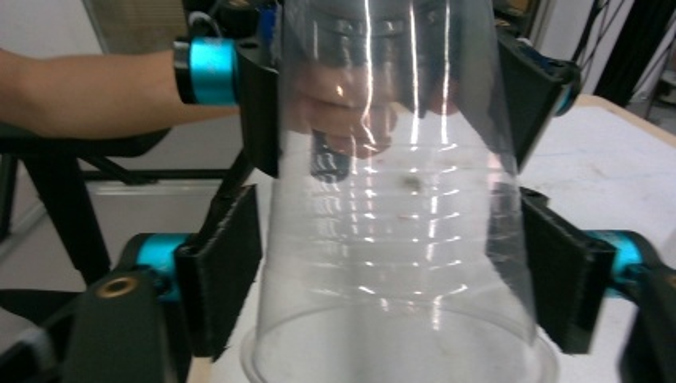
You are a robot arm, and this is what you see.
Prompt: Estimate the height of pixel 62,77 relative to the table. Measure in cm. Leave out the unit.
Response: 13.8

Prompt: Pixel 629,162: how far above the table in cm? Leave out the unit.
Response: 0.0

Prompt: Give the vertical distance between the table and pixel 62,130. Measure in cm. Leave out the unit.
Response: 8.8

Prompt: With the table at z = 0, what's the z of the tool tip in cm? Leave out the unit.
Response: 14.1

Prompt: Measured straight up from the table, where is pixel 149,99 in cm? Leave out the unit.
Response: 11.9

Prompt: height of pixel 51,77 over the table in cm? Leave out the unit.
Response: 13.9

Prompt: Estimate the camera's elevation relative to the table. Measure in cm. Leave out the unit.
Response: 20.9

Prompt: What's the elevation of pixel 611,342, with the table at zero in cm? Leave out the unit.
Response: 0.0

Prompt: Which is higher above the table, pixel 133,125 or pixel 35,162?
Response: pixel 133,125

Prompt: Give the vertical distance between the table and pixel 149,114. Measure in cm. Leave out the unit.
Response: 10.4

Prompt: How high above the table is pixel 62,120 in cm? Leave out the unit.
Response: 10.0

